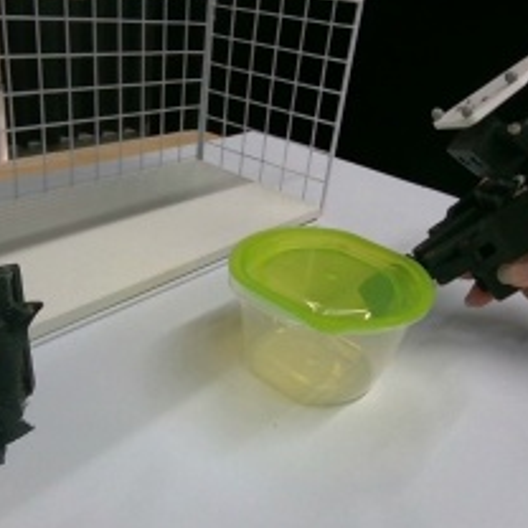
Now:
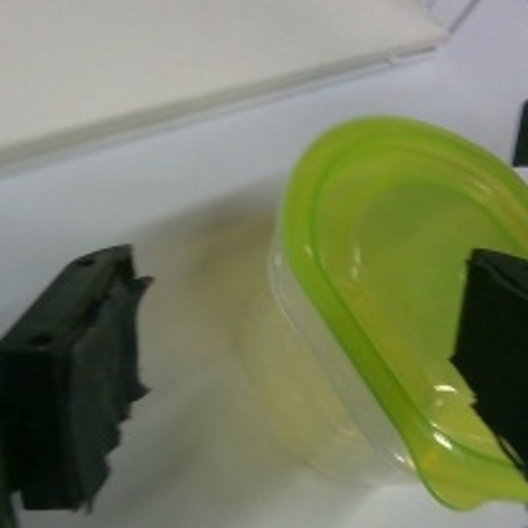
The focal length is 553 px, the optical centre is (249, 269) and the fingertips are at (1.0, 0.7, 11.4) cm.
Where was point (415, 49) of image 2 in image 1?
[298, 222]
